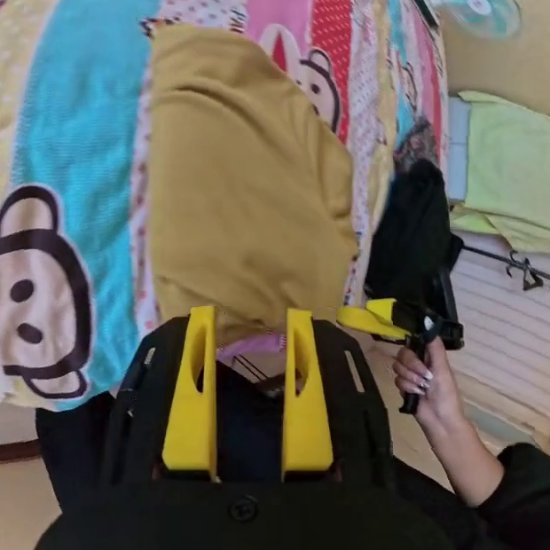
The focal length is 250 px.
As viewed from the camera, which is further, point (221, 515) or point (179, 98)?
point (179, 98)

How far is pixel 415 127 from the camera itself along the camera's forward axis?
1.946ft

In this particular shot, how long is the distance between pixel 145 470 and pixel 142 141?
0.246 m

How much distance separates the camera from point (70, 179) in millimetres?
160

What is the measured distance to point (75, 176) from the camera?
0.534 ft

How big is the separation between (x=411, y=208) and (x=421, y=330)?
35.1 centimetres

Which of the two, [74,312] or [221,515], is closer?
[221,515]

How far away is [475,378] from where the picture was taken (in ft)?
5.473

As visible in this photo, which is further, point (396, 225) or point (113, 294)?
point (396, 225)

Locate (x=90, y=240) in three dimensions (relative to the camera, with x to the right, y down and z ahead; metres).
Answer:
(-0.157, -0.035, 0.179)

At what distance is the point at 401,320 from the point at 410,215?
337 millimetres

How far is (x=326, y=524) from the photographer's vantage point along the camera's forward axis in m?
0.036

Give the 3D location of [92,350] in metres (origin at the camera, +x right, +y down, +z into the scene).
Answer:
(-0.174, 0.067, 0.192)

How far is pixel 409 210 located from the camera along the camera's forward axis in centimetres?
52.2

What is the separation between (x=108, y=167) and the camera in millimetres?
184

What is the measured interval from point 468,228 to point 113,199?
6.850 feet

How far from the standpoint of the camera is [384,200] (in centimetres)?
55.0

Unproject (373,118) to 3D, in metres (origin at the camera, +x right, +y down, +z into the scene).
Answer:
(0.210, -0.335, 0.461)

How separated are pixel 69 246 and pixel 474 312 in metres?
2.393

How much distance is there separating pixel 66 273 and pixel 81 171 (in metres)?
0.089

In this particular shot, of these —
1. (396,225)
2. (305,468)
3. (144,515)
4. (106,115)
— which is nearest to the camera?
(144,515)

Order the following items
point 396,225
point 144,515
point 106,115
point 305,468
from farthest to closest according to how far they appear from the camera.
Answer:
point 396,225
point 106,115
point 305,468
point 144,515

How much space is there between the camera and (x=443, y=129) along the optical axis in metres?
0.806
